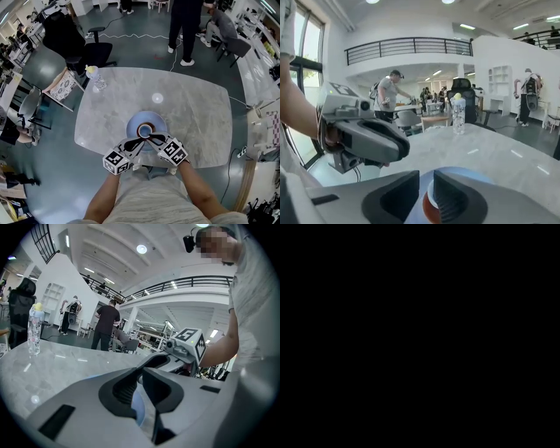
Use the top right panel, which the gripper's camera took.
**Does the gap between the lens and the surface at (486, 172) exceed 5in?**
Yes.

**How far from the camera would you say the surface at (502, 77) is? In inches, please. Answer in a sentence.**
From where the picture was taken, the surface at (502, 77) is about 108.3in away.

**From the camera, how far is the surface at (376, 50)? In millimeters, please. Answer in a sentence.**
In this image, the depth of the surface at (376, 50) is roughly 3573mm.

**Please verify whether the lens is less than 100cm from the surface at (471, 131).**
Yes.

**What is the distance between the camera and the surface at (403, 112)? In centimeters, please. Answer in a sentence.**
The range from the camera to the surface at (403, 112) is 141.4cm.

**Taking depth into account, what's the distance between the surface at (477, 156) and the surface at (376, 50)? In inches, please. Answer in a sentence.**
The straight-line distance between the surface at (477, 156) and the surface at (376, 50) is 190.7in.

